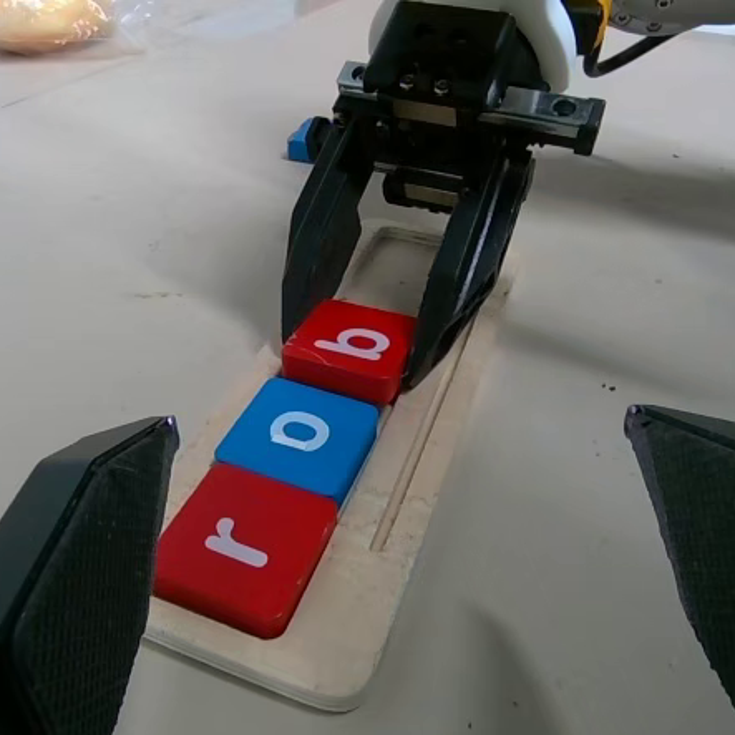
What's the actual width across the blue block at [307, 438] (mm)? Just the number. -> 28
